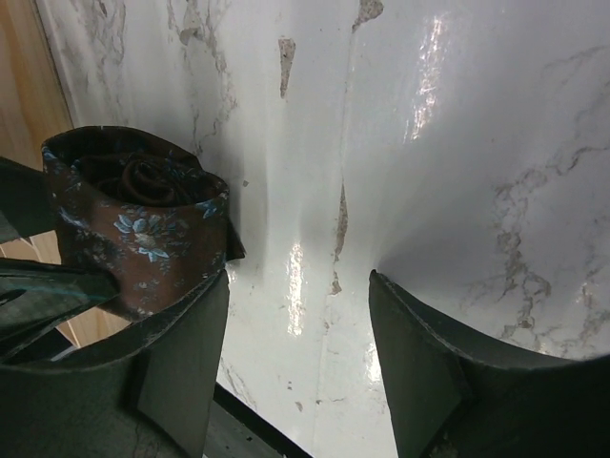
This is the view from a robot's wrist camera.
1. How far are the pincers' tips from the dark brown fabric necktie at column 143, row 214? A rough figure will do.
7 centimetres
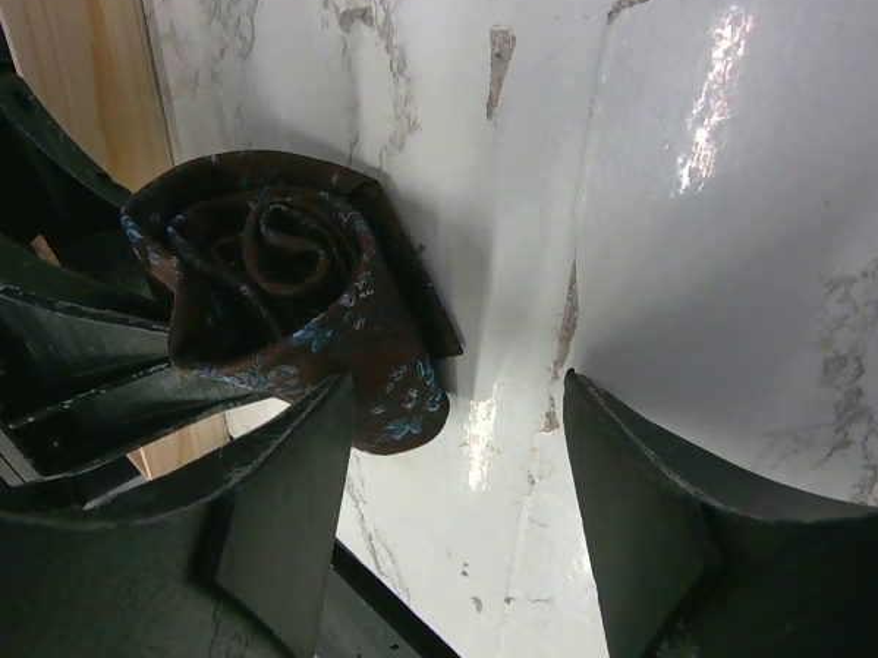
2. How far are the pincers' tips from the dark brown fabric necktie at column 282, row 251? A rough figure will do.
6 centimetres
